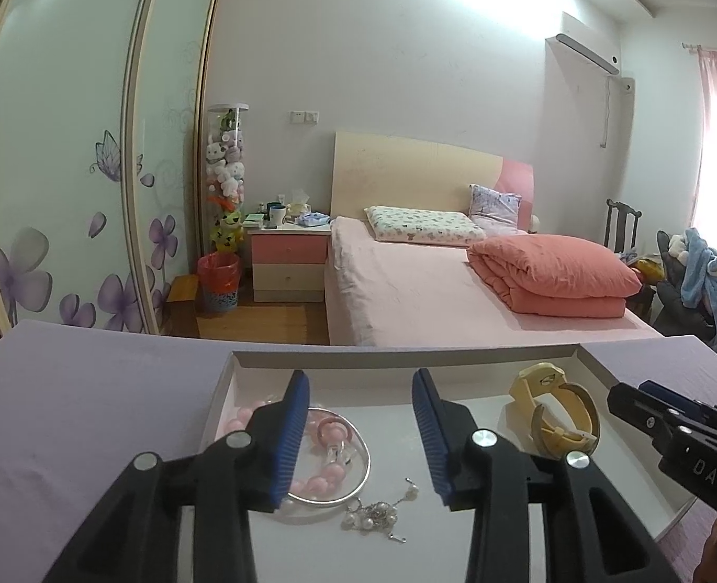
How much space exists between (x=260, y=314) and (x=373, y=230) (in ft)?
2.649

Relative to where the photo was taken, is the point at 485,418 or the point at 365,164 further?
the point at 365,164

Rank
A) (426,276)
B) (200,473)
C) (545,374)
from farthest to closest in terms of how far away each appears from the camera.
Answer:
1. (426,276)
2. (545,374)
3. (200,473)

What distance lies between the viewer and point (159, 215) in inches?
53.18

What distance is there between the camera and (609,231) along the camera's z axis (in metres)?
2.026

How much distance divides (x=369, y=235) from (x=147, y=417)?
162.9cm

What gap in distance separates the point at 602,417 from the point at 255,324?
165.1 cm

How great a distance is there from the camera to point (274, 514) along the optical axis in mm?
140

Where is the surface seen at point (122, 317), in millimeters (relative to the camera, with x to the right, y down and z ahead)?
(-976, 100, 1064)

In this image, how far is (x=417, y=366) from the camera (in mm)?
247

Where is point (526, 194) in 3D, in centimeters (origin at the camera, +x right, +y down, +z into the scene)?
(125.5, -73.3, 209.9)

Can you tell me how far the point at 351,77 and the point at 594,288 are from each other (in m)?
1.805

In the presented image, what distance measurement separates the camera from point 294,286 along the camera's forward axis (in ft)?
6.130

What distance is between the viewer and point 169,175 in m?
1.408

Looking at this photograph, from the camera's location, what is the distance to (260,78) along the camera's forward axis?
1.642m

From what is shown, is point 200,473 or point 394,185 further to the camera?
point 394,185

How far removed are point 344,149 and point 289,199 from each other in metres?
0.474

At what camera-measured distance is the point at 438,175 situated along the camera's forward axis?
1.992 meters

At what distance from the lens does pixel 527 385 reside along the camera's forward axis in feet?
0.698

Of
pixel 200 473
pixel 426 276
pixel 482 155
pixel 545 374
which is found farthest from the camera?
pixel 482 155

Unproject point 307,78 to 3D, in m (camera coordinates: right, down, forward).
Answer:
(-0.320, -1.345, 1.691)

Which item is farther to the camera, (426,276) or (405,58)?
(405,58)

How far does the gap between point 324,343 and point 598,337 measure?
1237 mm
